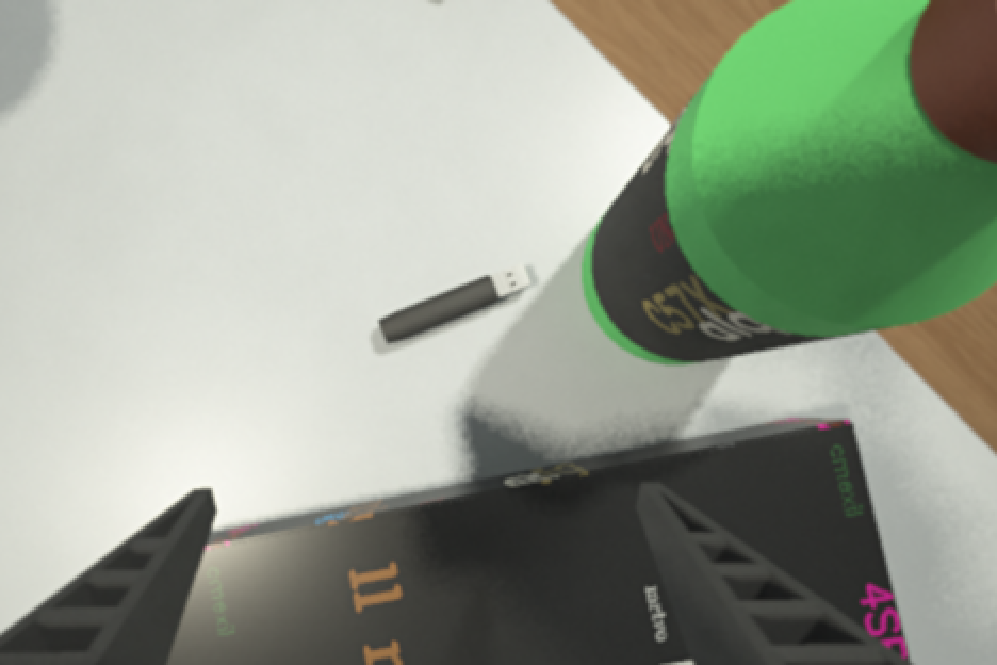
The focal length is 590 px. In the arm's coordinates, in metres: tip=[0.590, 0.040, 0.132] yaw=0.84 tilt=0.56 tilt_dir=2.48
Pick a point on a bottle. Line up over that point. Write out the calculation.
Bottle: pixel (848, 173)
Spot straight below the gripper: (439, 456)
Offset right in the picture ~ 0.068 m
Offset up in the picture ~ 0.053 m
Picture right, in the arm's axes = (cos(yaw), sin(yaw)) = (cos(0.84), sin(0.84)) = (0.667, 0.745)
Picture up, in the arm's axes = (-sin(yaw), cos(yaw)) = (-0.745, 0.667)
Move = offset right * picture right + offset up * picture up = 0.068 * (0.667, 0.745) + 0.053 * (-0.745, 0.667) = (0.006, 0.086) m
Target = tip + move = (0.590, 0.040) + (0.006, 0.086) = (0.596, 0.126) m
Distance to move = sqrt(0.006**2 + 0.086**2) = 0.086 m
Lined up to begin with (within 0.02 m)? 0.086 >= 0.02, so no
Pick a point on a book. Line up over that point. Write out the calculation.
Book: pixel (508, 606)
Spot straight below the gripper: (439, 456)
Offset right in the picture ~ 0.020 m
Offset up in the picture ~ -0.042 m
Picture right, in the arm's axes = (cos(yaw), sin(yaw)) = (cos(0.84), sin(0.84)) = (0.667, 0.745)
Picture up, in the arm's axes = (-sin(yaw), cos(yaw)) = (-0.745, 0.667)
Move = offset right * picture right + offset up * picture up = 0.020 * (0.667, 0.745) + (-0.042) * (-0.745, 0.667) = (0.045, -0.013) m
Target = tip + move = (0.590, 0.040) + (0.045, -0.013) = (0.635, 0.027) m
Distance to move = sqrt(0.045**2 + (-0.013)**2) = 0.047 m
Lined up to begin with (within 0.02 m)? 0.047 >= 0.02, so no
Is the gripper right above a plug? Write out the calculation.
Plug: pixel (452, 303)
Spot straight below the gripper: (439, 456)
Offset right in the picture ~ 0.006 m
Offset up in the picture ~ 0.052 m
Picture right, in the arm's axes = (cos(yaw), sin(yaw)) = (cos(0.84), sin(0.84)) = (0.667, 0.745)
Picture up, in the arm's axes = (-sin(yaw), cos(yaw)) = (-0.745, 0.667)
Move = offset right * picture right + offset up * picture up = 0.006 * (0.667, 0.745) + 0.052 * (-0.745, 0.667) = (-0.035, 0.039) m
Target = tip + move = (0.590, 0.040) + (-0.035, 0.039) = (0.555, 0.079) m
Distance to move = sqrt((-0.035)**2 + 0.039**2) = 0.052 m
Lined up (within 0.02 m)? 0.052 >= 0.02, so no
